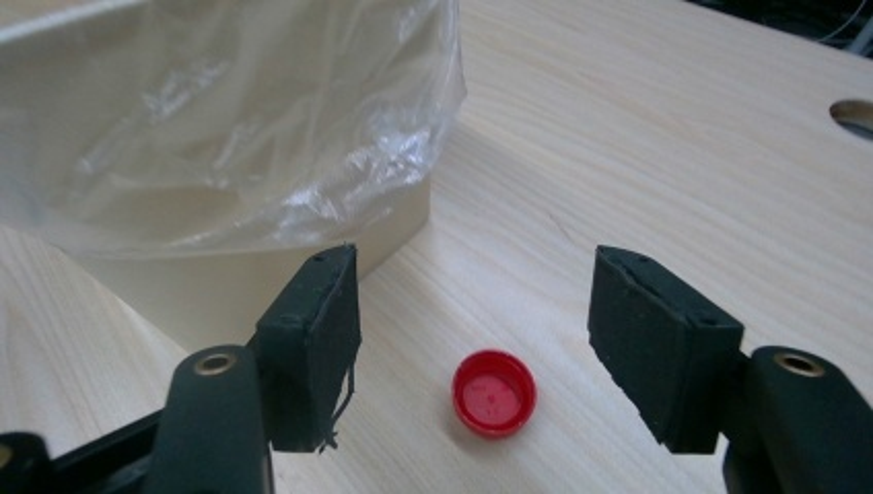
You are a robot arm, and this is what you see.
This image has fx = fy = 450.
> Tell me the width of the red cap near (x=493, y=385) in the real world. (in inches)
1.3 in.
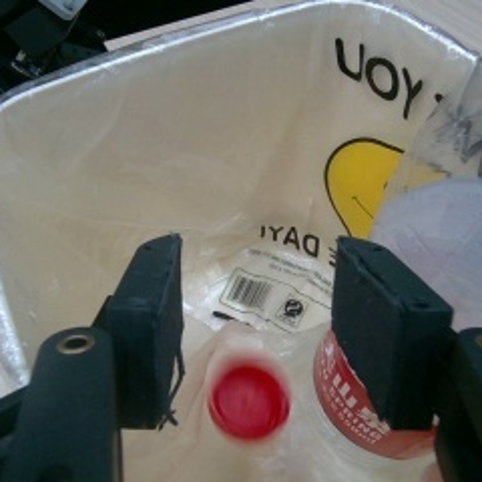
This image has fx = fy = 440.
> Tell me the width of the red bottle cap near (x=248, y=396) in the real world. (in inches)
1.4 in.
